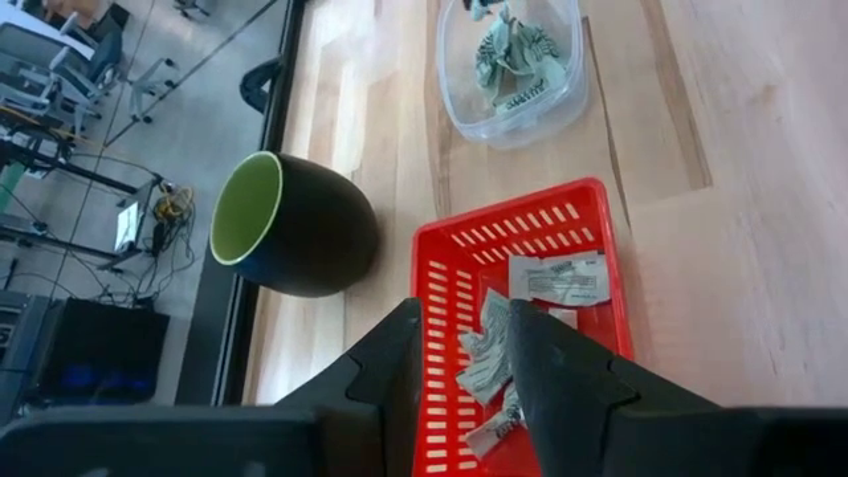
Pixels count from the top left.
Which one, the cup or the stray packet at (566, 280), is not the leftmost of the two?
the stray packet
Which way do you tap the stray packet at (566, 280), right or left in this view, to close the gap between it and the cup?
left
